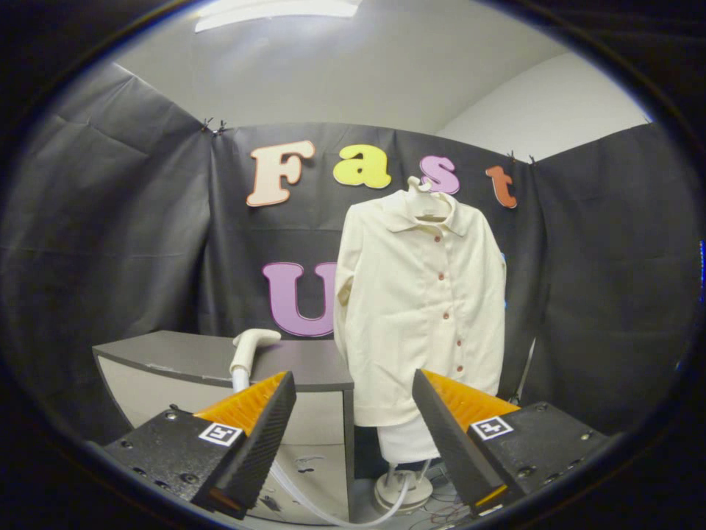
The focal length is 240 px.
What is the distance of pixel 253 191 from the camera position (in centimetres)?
81.4

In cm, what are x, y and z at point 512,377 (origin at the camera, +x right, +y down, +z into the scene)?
(78.9, 62.4, 86.7)

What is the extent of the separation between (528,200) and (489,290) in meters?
0.870

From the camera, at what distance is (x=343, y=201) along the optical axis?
859mm

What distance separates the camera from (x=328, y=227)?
2.743 ft

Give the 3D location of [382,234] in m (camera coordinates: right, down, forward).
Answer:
(0.064, -0.077, 0.524)

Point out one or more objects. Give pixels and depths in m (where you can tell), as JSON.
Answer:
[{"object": "dark-topped table", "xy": [188, 357], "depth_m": 0.349}, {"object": "cream woven shirt", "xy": [421, 302], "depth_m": 0.500}, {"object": "hanger", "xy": [421, 190]}, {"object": "black cloth wall", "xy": [123, 221]}]

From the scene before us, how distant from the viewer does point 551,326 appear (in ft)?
2.722

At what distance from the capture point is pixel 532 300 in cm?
88.4

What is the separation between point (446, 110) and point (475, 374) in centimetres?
242.7

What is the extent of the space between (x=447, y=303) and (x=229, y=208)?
807 mm

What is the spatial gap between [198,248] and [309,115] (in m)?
1.834

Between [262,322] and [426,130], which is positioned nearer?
[262,322]

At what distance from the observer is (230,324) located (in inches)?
29.42

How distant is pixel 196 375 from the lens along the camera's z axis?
0.278 meters

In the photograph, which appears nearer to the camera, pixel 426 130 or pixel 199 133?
pixel 199 133

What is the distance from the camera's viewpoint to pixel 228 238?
0.778 m

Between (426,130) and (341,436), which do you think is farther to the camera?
(426,130)
